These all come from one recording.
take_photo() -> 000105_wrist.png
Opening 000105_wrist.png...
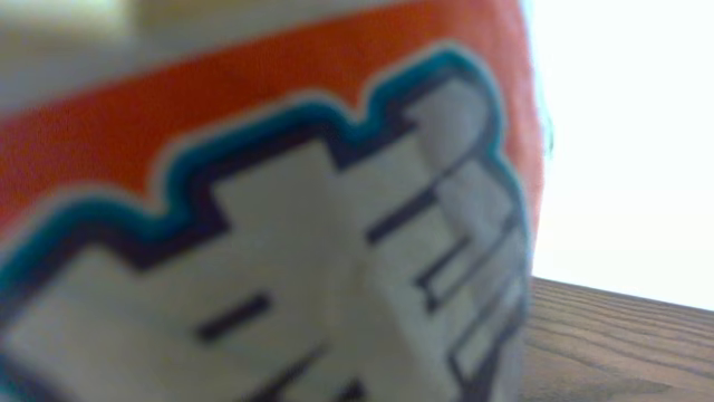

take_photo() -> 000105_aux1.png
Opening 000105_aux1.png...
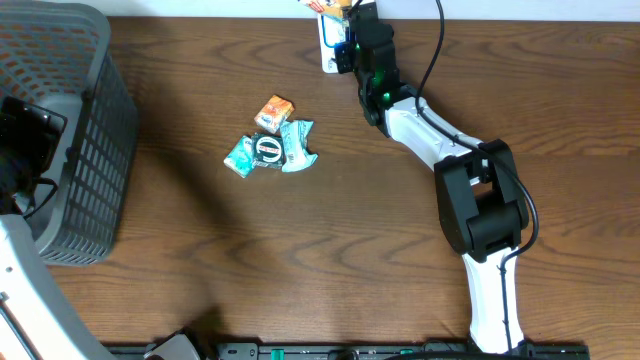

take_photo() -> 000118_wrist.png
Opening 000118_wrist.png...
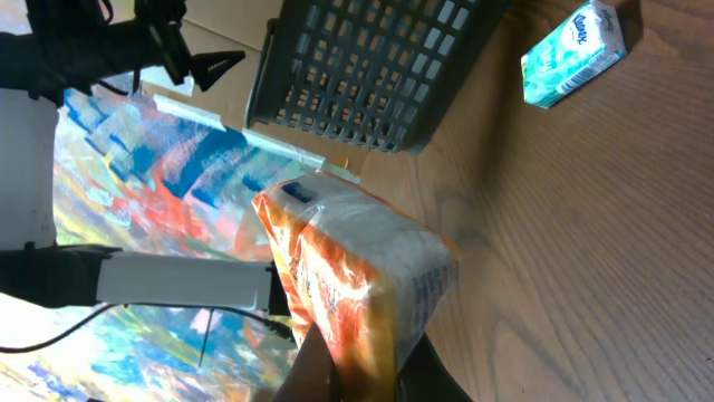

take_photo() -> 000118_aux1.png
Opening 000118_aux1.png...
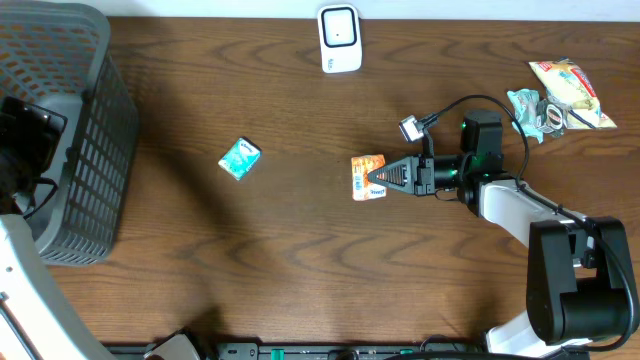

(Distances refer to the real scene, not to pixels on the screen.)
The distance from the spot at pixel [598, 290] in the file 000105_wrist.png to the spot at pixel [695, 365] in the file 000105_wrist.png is 67 mm.
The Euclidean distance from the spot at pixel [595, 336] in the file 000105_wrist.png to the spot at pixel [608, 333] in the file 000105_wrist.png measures 11 mm.
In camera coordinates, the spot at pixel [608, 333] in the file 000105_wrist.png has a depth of 253 mm.
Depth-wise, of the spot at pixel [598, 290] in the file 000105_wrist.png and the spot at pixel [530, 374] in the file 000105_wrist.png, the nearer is the spot at pixel [530, 374] in the file 000105_wrist.png.
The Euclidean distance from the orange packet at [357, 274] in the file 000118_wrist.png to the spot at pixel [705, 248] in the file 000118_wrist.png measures 202 mm.
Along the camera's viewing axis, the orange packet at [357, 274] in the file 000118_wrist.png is 67 mm out.
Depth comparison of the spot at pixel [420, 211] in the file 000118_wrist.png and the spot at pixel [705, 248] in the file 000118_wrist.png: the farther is the spot at pixel [420, 211] in the file 000118_wrist.png.
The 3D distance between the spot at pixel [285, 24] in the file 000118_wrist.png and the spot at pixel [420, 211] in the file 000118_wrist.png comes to 309 mm.
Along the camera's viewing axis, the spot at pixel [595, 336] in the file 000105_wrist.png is 251 mm out.
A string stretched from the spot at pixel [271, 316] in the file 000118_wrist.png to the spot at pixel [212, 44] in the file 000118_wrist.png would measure 700 mm.
